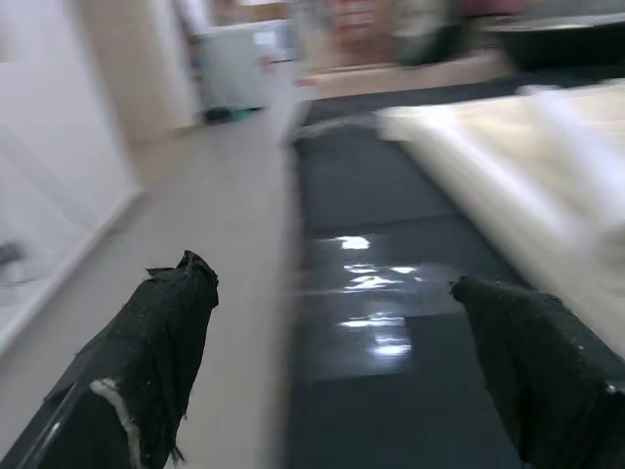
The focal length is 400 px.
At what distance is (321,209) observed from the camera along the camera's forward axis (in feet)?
1.379

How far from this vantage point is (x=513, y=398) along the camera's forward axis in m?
0.078

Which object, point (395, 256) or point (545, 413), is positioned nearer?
point (545, 413)

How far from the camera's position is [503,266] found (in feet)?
0.967

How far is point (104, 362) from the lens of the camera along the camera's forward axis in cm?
6.0

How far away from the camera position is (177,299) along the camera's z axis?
3.11 inches

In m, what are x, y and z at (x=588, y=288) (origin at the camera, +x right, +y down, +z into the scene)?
(0.157, 0.030, 0.227)

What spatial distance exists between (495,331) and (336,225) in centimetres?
30.3

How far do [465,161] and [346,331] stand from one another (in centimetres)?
23.5

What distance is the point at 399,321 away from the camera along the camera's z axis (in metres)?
0.262

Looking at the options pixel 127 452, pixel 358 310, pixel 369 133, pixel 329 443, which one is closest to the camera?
pixel 127 452

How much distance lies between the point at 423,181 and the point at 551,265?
0.207 metres

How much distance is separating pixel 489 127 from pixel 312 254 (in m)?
0.324

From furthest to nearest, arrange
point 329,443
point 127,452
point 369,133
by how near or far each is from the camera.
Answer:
point 369,133
point 329,443
point 127,452

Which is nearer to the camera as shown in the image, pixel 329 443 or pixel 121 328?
pixel 121 328

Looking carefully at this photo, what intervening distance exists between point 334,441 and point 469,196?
0.263 meters

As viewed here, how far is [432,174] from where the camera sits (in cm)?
45.6

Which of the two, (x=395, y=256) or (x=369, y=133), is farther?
(x=369, y=133)

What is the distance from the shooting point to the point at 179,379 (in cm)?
7.6

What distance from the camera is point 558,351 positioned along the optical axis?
2.64 inches

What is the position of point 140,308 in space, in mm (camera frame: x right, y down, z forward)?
(-32, 13, 74)

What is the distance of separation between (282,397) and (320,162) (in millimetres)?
374

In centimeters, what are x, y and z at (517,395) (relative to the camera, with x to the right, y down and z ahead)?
(3.9, 3.1, 7.7)
